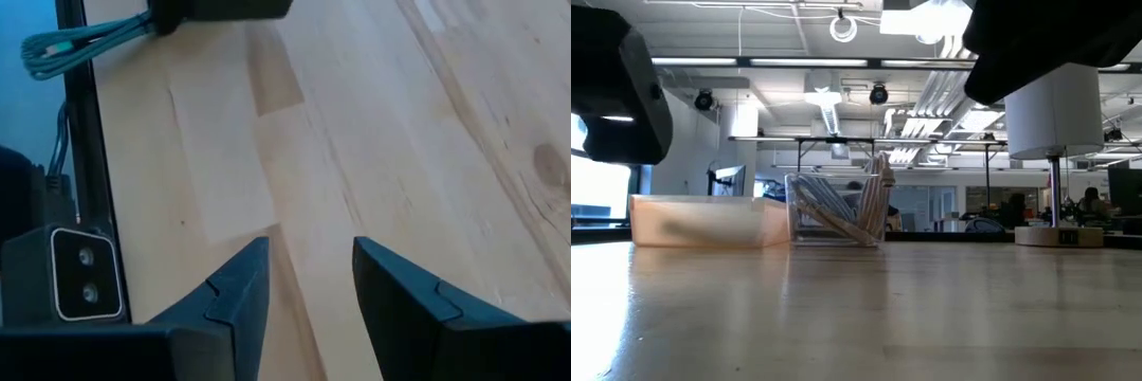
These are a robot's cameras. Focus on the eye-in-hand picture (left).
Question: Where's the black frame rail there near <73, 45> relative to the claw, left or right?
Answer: left

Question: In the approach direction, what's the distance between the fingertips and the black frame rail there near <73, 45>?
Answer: roughly 16.3 centimetres

